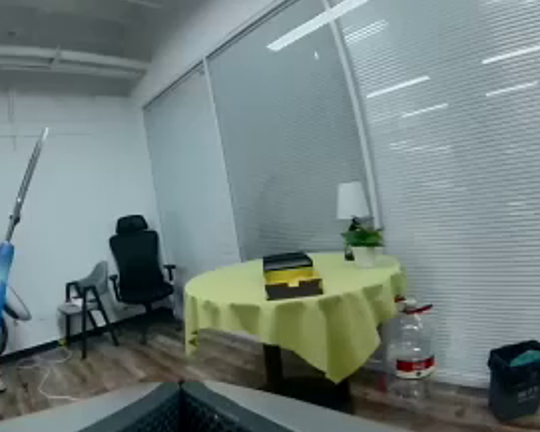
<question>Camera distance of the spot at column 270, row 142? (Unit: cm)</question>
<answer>211.2 centimeters.</answer>
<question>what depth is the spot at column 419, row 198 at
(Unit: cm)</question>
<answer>158.7 centimeters.</answer>
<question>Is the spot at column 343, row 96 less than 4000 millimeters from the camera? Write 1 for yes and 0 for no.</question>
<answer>1</answer>
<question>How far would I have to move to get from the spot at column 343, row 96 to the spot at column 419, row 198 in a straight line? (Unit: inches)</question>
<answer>27.8 inches.</answer>
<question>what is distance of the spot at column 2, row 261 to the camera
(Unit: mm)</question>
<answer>127 millimeters.</answer>
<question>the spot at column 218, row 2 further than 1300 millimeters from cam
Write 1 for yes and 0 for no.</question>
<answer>1</answer>
